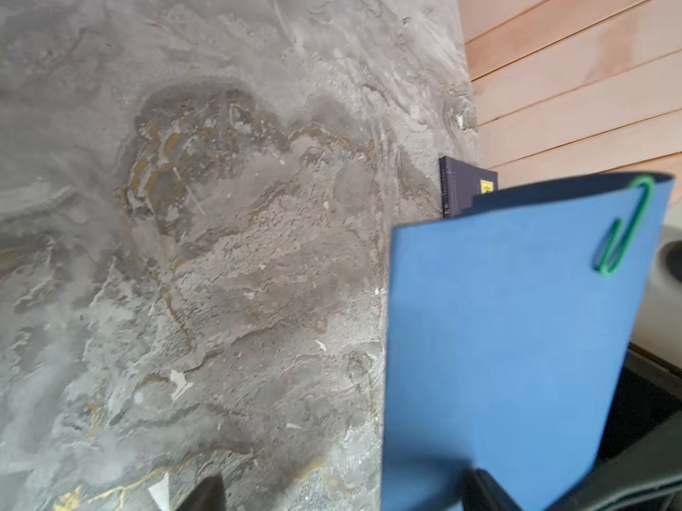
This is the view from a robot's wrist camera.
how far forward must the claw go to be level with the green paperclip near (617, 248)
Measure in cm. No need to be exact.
2
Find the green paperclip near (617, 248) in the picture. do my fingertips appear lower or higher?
lower
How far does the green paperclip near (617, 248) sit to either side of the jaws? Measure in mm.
66 to the right
